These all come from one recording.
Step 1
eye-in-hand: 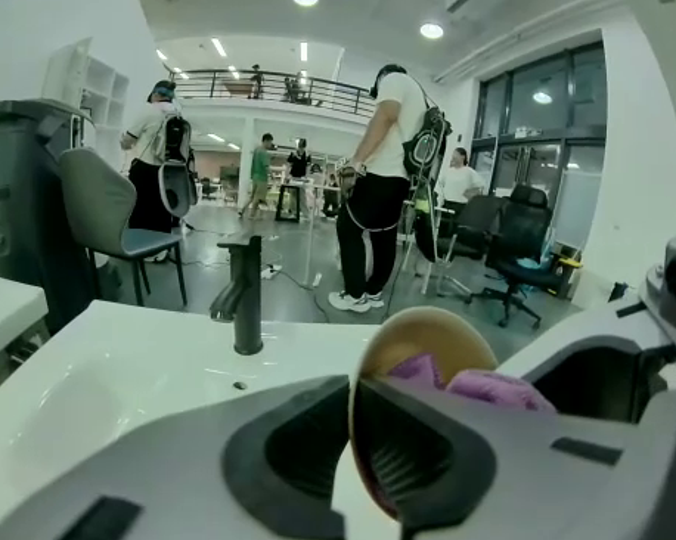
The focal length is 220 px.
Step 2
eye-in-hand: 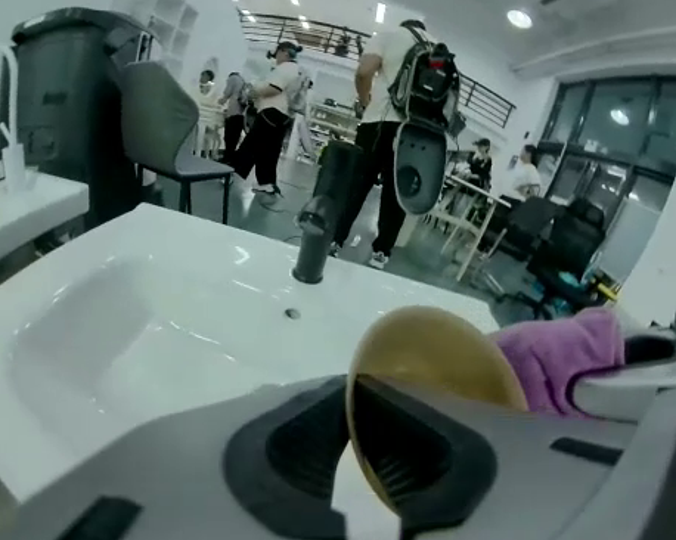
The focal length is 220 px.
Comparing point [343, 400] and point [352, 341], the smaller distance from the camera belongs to point [343, 400].
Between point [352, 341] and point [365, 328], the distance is 1.1 inches.
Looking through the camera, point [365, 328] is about 10.4 inches away.
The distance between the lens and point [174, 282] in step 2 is 9.0 inches.
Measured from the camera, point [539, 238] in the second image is 52.8 inches away.
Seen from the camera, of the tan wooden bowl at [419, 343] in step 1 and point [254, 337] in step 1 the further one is point [254, 337] in step 1.
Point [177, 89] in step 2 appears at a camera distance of 19.8 inches.
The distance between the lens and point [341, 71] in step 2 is 145.2 inches.
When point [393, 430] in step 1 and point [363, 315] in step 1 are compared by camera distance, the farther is point [363, 315] in step 1.
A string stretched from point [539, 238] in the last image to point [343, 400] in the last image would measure 79.4 inches.
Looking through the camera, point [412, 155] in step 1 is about 39.0 inches away.
